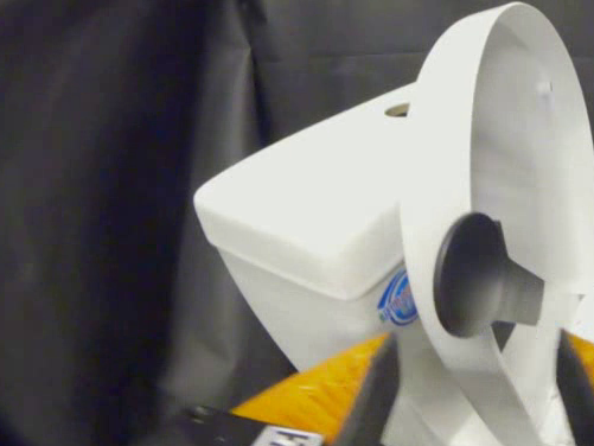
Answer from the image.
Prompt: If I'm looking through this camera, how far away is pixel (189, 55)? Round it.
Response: 0.52 metres

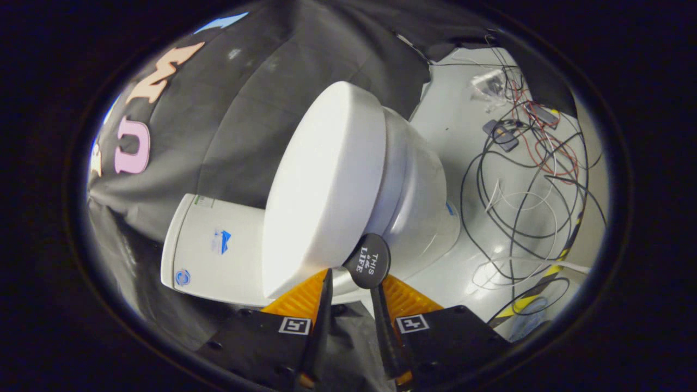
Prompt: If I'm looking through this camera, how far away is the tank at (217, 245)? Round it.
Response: 0.34 metres

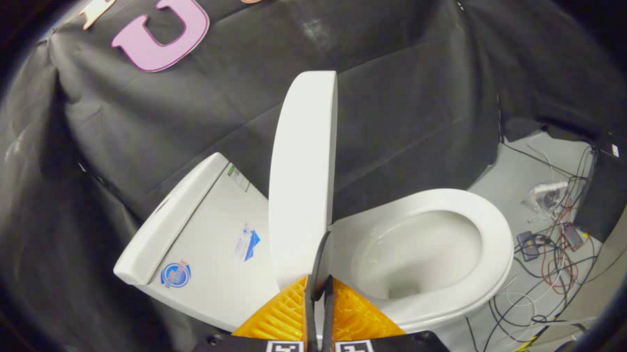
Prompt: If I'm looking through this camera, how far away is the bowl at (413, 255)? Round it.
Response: 0.47 metres

